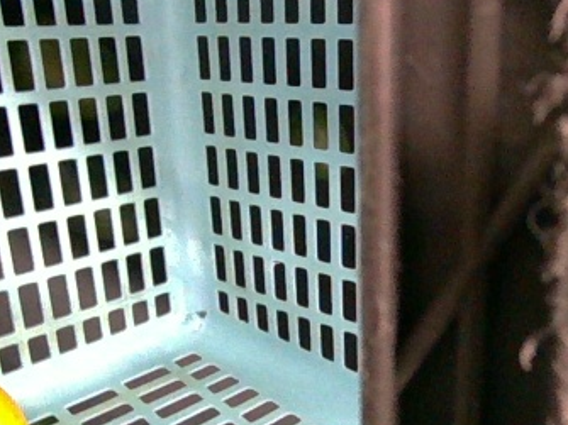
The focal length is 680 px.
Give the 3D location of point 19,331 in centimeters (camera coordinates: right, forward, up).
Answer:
(-12.2, 33.4, -5.5)

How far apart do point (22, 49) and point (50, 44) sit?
0.45 inches

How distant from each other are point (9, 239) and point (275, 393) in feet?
0.462

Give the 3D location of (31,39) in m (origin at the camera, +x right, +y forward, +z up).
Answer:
(-0.106, 0.307, 0.074)

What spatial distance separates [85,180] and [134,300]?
71 millimetres

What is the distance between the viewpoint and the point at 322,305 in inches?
12.72

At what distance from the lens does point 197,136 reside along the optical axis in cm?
35.7

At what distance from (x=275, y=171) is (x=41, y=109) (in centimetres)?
10.5

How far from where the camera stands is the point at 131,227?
0.360m

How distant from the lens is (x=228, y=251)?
0.367 metres

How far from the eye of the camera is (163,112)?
0.353 metres

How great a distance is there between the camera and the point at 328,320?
0.323 metres

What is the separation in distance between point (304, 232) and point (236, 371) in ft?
0.288

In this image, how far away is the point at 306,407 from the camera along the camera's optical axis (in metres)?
0.323

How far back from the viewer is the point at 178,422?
1.067 ft

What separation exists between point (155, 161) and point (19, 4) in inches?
3.77

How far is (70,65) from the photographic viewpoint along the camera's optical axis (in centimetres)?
32.1

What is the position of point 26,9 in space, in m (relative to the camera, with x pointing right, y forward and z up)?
(-0.106, 0.303, 0.085)
